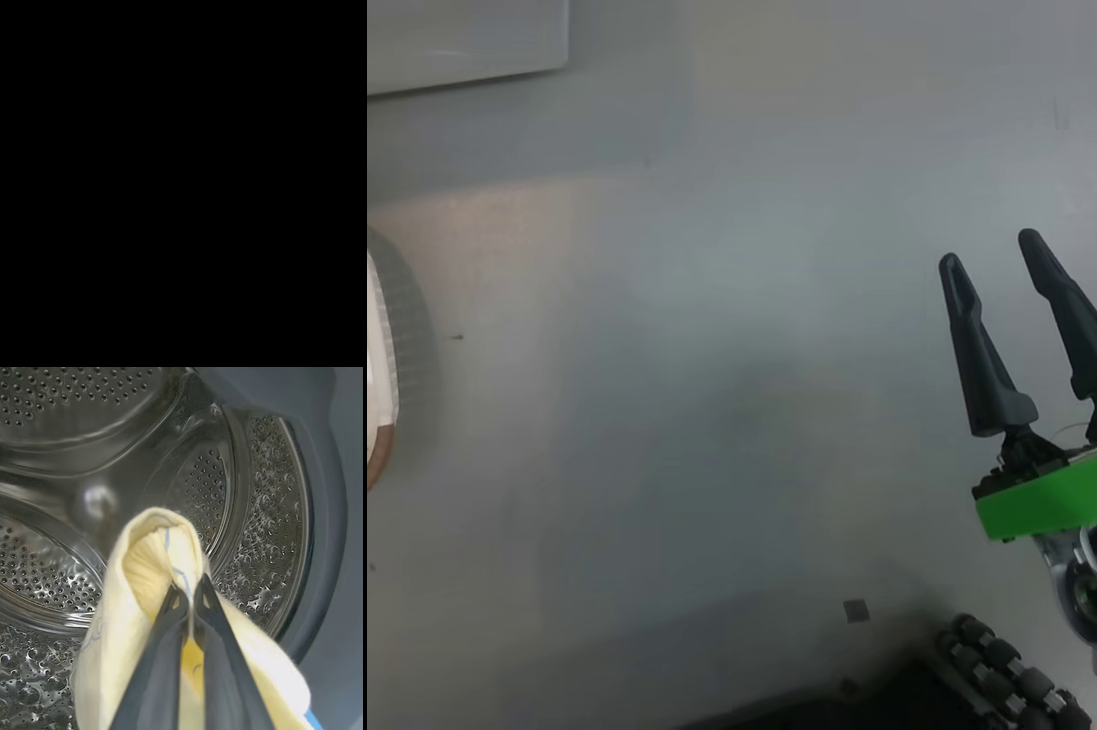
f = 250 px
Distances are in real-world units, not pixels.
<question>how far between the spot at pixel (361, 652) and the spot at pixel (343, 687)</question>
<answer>The estimated distance from the spot at pixel (343, 687) to the spot at pixel (361, 652) is 2.4 centimeters.</answer>
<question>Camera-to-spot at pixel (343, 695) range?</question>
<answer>Seen from the camera, the spot at pixel (343, 695) lies at a depth of 14.0 centimeters.</answer>
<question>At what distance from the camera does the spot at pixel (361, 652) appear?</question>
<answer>The camera is separated from the spot at pixel (361, 652) by 13.6 centimeters.</answer>
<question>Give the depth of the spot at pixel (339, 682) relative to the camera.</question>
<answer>The camera is separated from the spot at pixel (339, 682) by 14.4 centimeters.</answer>
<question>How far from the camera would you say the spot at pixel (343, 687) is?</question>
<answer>The image puts the spot at pixel (343, 687) at a depth of 14.1 centimeters.</answer>
